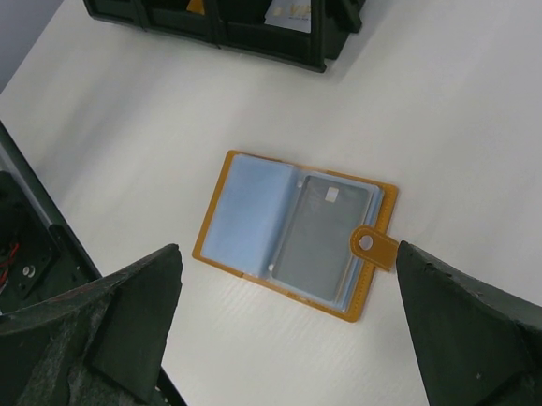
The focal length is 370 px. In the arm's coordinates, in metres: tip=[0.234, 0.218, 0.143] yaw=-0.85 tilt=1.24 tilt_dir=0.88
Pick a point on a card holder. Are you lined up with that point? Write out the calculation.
Card holder: at (282, 220)
Where the gripper would land if it went straight down: (367, 284)
Gap right in the image ≈ -0.064 m
Gap up in the image ≈ 0.053 m
Image right, in the arm's axes = (cos(yaw), sin(yaw)) = (cos(-0.85), sin(-0.85)) = (0.660, -0.751)
Image up, in the arm's axes = (-sin(yaw), cos(yaw)) = (0.751, 0.660)
Move = gap right · image right + gap up · image up = -0.064 · (0.660, -0.751) + 0.053 · (0.751, 0.660) = (-0.002, 0.083) m
Target = tip + move = (0.234, 0.218) + (-0.002, 0.083) = (0.232, 0.301) m
Distance to move = √((-0.002)² + 0.083²) = 0.083 m
Lined up (within 0.02 m)? 0.083 ≥ 0.02, so no
